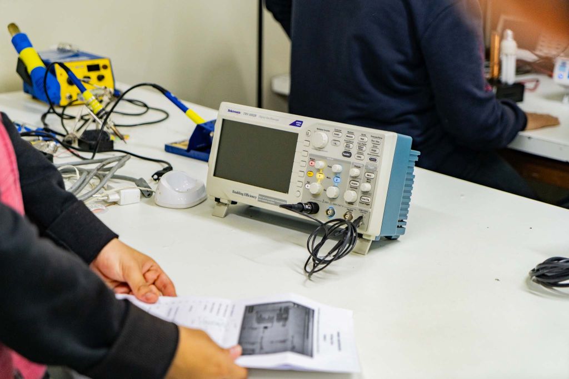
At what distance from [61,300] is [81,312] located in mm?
24

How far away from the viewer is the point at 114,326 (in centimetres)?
59

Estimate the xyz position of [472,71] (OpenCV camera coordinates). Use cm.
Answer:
(49, -31, 151)

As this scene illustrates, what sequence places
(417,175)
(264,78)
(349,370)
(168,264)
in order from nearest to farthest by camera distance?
(349,370) < (168,264) < (417,175) < (264,78)

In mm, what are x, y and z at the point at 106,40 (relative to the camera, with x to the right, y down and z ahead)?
(-681, -573, 2229)

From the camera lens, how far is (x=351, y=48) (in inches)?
59.7

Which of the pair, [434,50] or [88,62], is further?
[88,62]

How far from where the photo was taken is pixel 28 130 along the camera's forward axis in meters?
1.47

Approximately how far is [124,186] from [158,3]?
4.59ft

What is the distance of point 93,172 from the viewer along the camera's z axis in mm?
1177

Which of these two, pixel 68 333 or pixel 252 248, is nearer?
pixel 68 333

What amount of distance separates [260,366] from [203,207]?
531 mm

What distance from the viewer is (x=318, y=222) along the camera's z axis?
39.8 inches

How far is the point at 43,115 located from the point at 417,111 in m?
1.06

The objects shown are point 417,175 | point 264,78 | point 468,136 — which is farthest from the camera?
point 264,78

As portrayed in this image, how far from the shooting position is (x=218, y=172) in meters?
1.12

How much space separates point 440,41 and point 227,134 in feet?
2.17

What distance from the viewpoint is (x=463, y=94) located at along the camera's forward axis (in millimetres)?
1535

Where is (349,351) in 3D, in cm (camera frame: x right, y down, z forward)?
(8, 20, 71)

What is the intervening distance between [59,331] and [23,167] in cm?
37

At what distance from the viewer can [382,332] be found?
776mm

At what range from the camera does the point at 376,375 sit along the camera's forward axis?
69cm

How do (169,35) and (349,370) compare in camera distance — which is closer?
(349,370)
